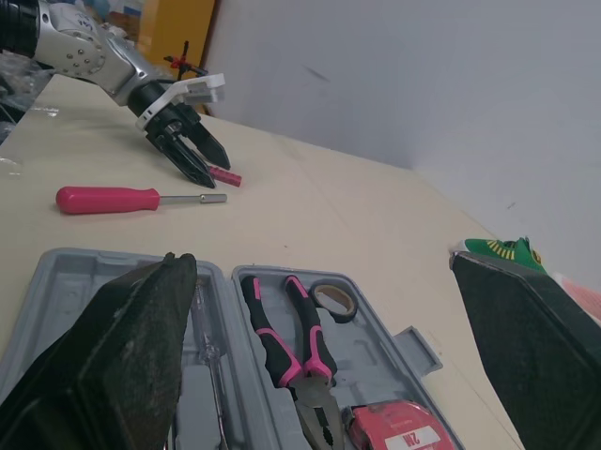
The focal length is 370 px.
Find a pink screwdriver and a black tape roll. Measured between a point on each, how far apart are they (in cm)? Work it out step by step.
Pink screwdriver: at (73, 199), depth ≈ 30.5 cm
Black tape roll: at (322, 288), depth ≈ 32.7 cm
Difference across the image ≈ 22.1 cm
Depth difference = 32.7 - 30.5 = 2.2 cm
Total distance = sqrt(difference across the image^2 + depth difference^2) = sqrt(22.1^2 + 2.2^2) = 22.2 cm
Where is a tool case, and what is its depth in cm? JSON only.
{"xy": [382, 367], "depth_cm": 27.1}
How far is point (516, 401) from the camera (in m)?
0.073
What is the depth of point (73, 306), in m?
0.226
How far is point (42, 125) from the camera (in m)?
0.420
